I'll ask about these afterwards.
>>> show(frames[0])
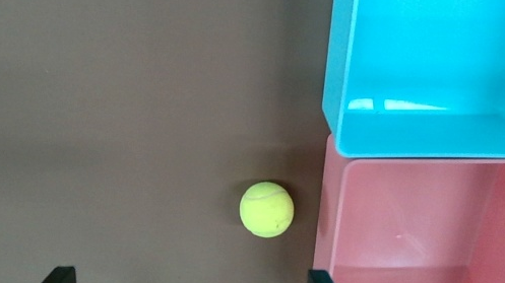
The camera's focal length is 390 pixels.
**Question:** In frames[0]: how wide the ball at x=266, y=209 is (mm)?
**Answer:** Approx. 66 mm.

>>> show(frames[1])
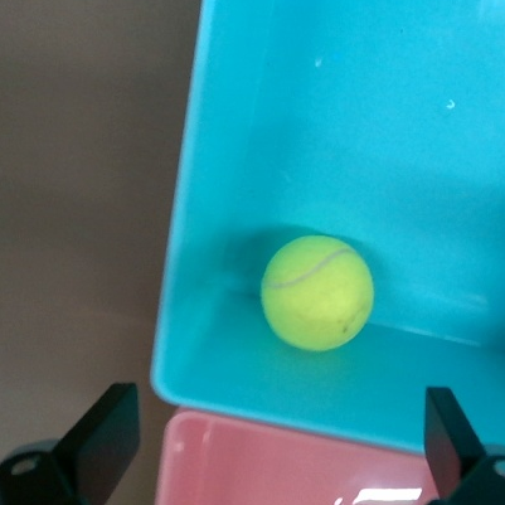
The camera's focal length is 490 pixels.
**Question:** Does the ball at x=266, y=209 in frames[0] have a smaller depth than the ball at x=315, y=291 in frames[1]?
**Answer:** No.

